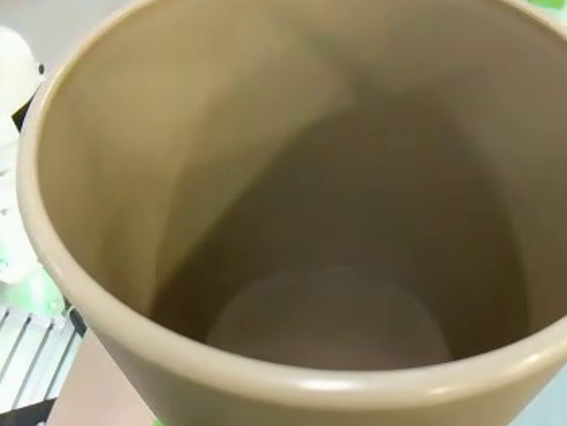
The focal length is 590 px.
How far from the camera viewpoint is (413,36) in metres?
0.113

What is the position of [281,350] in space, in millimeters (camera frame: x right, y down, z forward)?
(-1, 36, 152)

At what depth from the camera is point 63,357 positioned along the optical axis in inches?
21.37

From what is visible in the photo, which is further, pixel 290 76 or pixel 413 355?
pixel 413 355

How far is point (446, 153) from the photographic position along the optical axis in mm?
123

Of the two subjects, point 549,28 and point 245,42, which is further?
point 245,42

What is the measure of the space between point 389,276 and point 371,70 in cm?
5.8

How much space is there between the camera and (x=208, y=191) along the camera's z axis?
0.433 feet

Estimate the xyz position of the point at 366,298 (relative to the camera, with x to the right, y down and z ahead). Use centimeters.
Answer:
(2.2, 2.3, 15.5)

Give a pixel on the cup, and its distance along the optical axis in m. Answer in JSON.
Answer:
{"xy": [336, 242], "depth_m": 0.153}

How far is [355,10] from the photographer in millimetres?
113

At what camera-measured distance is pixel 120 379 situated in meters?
0.375

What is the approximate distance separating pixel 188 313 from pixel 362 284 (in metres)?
0.047

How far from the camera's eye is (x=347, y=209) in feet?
0.478

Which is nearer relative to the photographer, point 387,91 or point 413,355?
point 387,91

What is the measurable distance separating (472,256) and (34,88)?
0.488m

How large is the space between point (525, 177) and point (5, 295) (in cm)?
59.9

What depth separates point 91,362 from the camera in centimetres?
38.4
